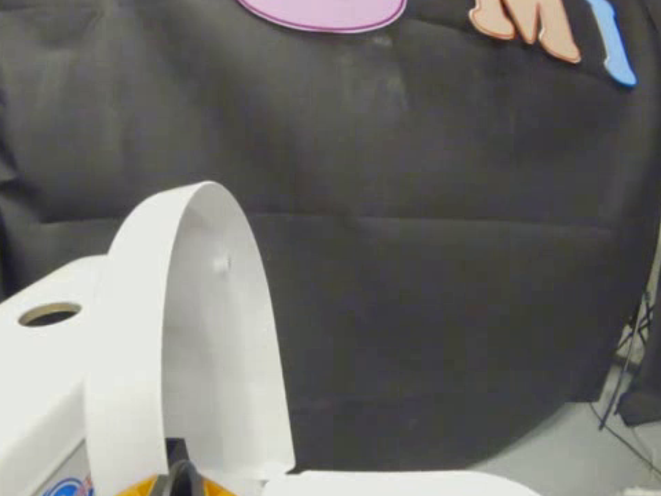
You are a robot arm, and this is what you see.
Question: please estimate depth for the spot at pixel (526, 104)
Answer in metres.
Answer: The depth is 0.694 m.

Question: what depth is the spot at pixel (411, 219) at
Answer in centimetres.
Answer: 67.6 cm from the camera.

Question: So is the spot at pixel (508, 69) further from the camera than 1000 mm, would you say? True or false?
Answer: False

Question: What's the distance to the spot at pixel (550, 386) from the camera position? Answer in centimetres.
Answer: Roughly 91.6 cm.

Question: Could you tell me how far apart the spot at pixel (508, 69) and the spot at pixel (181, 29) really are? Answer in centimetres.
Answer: 51.5 cm

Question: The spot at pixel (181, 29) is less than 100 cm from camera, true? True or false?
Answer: True

